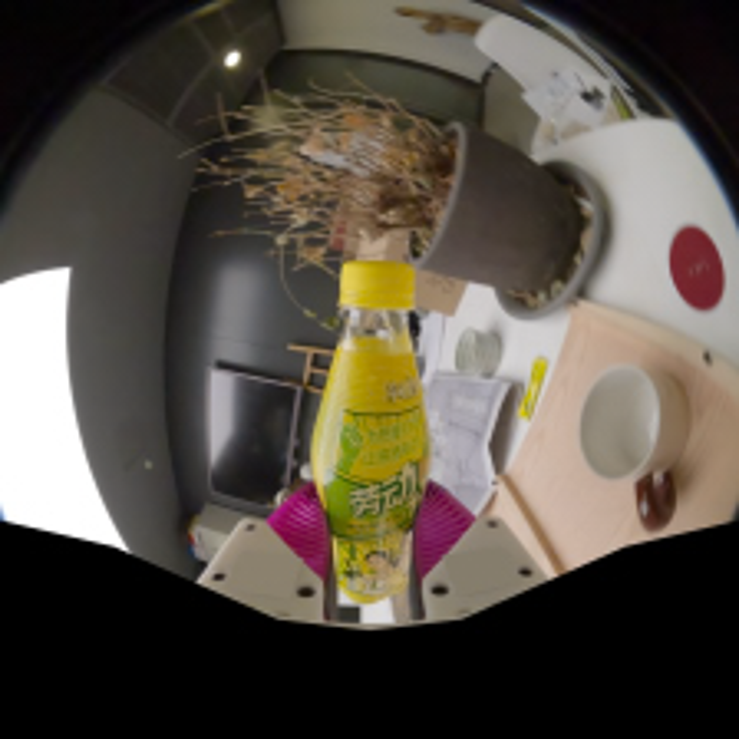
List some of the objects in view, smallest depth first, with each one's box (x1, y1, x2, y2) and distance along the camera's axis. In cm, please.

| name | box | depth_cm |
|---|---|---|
| gray plant pot | [416, 122, 581, 290] | 25.5 |
| yellow marker | [518, 356, 548, 419] | 35.7 |
| clear glass cup | [455, 330, 501, 376] | 47.0 |

